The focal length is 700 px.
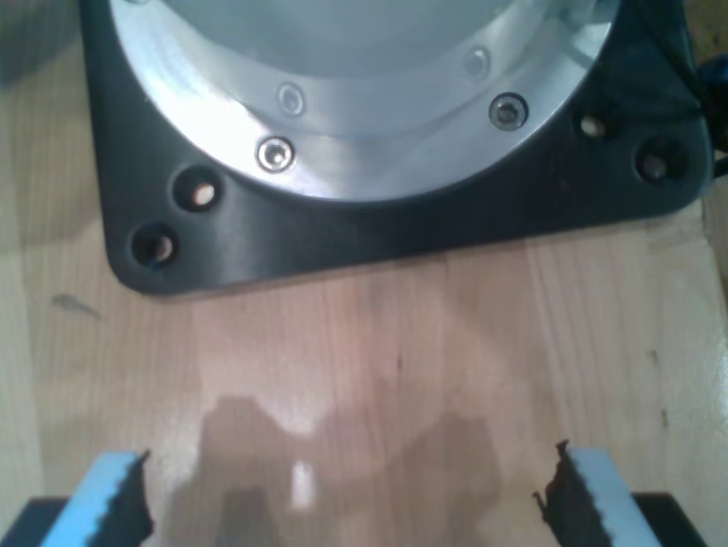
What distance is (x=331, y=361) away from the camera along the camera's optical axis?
0.563ft

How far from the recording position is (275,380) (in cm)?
17.2

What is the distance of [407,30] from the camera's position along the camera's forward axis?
0.092 m

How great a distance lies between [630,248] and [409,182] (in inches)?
2.25

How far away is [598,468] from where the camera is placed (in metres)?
0.116

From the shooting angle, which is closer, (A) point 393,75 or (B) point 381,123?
(A) point 393,75

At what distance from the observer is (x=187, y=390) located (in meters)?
0.174

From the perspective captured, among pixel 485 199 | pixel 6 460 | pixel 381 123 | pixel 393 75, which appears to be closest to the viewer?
pixel 393 75

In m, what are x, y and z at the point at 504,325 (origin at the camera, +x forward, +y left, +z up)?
(0.169, -0.034, -0.013)

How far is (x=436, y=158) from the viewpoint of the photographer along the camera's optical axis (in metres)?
0.151

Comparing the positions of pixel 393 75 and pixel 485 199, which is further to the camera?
pixel 485 199

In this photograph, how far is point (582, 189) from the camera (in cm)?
16.5

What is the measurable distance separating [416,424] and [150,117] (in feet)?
0.329

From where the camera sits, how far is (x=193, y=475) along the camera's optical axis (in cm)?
17.2

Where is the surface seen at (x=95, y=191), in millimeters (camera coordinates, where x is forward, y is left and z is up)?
(182, 69, 21)

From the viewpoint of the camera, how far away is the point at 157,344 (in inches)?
6.92

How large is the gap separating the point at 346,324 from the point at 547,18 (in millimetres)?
88

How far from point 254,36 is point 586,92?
3.34 inches

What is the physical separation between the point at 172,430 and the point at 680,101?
0.472 ft

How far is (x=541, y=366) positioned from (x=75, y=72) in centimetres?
14.1

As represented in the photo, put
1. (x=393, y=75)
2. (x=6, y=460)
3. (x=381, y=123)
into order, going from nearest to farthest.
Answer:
(x=393, y=75) → (x=381, y=123) → (x=6, y=460)

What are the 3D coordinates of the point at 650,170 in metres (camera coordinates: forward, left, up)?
(0.167, -0.068, 0.024)

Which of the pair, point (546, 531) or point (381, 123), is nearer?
point (381, 123)
